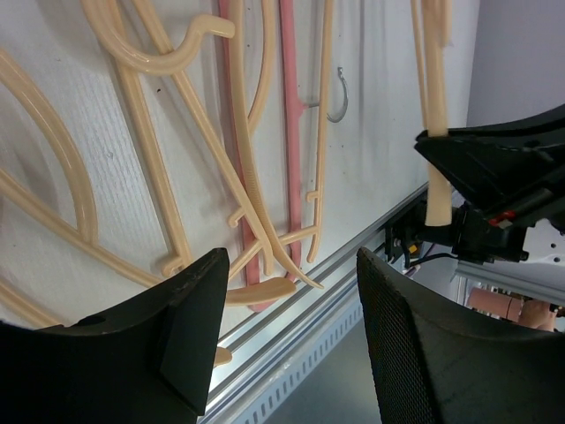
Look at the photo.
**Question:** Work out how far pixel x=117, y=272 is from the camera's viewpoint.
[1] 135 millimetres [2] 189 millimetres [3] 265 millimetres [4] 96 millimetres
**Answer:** 2

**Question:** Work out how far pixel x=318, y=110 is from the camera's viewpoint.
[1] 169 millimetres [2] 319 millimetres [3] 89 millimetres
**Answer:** 2

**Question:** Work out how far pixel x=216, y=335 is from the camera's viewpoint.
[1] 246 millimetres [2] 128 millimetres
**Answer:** 2

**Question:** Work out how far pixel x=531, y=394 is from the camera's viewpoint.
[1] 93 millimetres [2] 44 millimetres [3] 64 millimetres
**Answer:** 2

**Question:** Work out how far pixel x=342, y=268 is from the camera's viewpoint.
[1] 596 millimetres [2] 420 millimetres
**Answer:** 2

